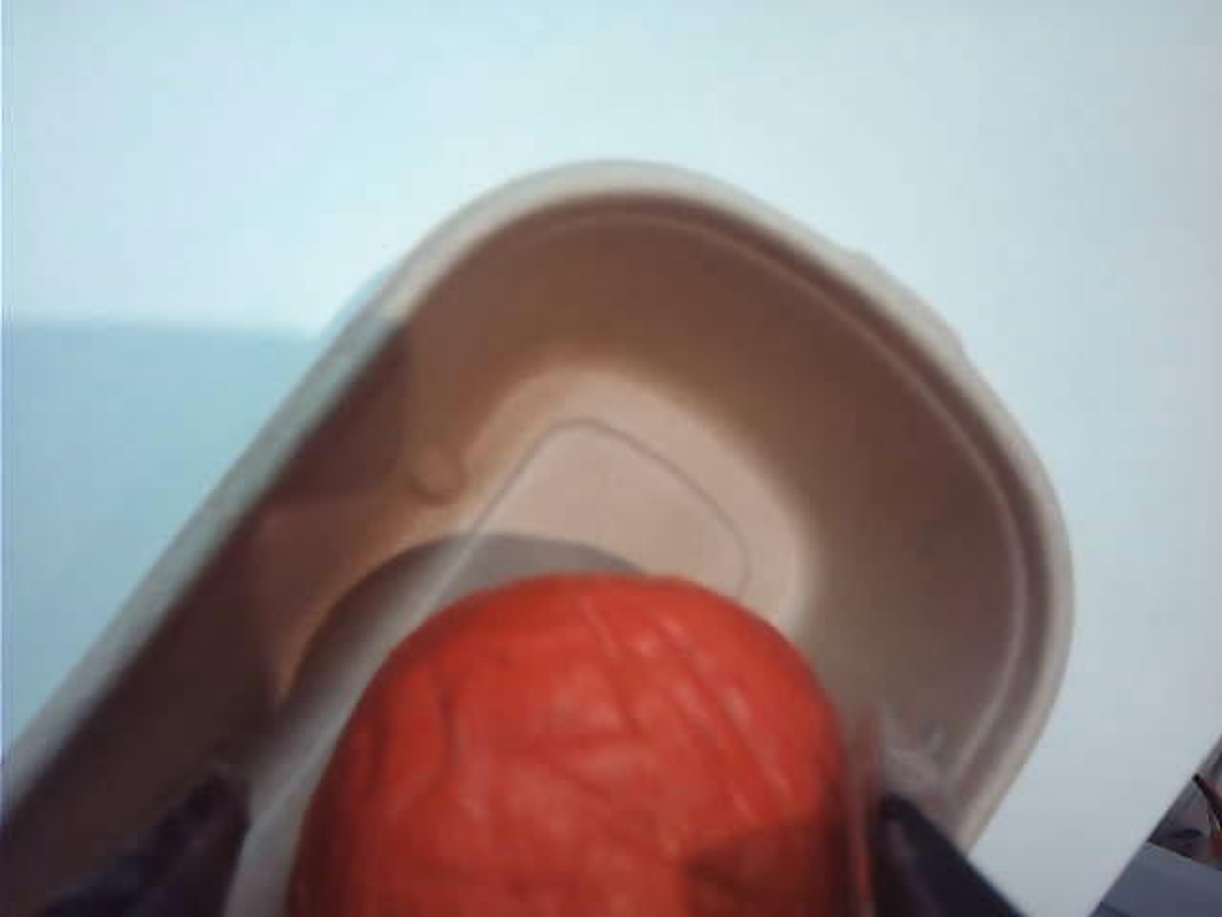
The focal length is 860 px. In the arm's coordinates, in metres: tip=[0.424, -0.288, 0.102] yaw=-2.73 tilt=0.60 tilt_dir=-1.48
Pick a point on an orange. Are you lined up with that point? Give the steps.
Orange: at (573, 763)
Going straight down, the gripper lands at: (542, 808)
Gap right in the image ≈ 0.003 m
Gap up in the image ≈ 0.006 m
Image right, in the arm's axes = (cos(yaw), sin(yaw)) = (cos(-2.73), sin(-2.73)) = (-0.916, -0.400)
Image up, in the arm's axes = (-sin(yaw), cos(yaw)) = (0.400, -0.916)
Move = gap right · image right + gap up · image up = 0.003 · (-0.916, -0.400) + 0.006 · (0.400, -0.916) = (0.000, -0.007) m
Goal = tip + move = (0.424, -0.288) + (0.000, -0.007) = (0.424, -0.295) m
Distance to move = √(0.000² + (-0.007)²) = 0.007 m
Lined up (within 0.02 m)? 0.007 < 0.02, so yes
